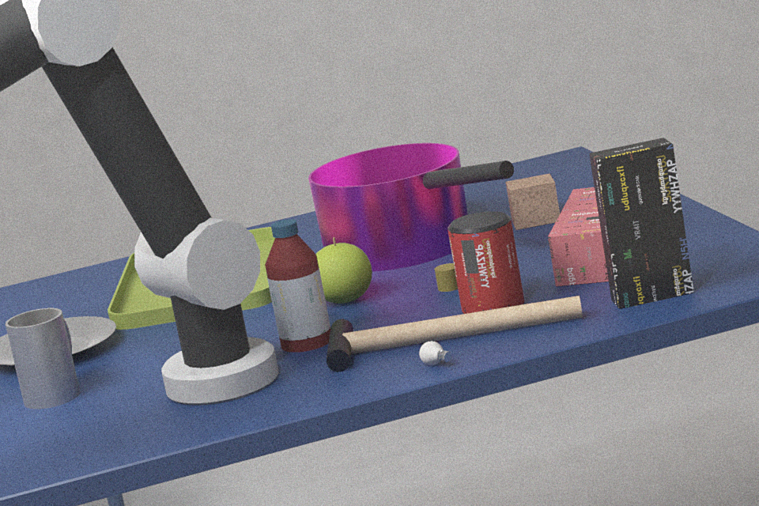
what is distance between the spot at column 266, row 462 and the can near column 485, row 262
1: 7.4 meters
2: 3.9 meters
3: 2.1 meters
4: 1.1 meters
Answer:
3
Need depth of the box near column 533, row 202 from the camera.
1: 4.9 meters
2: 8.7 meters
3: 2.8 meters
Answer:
3
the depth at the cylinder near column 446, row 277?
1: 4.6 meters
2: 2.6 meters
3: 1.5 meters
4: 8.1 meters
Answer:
2
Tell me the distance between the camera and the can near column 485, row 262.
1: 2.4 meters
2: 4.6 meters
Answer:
1
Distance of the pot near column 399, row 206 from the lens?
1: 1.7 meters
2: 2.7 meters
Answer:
2
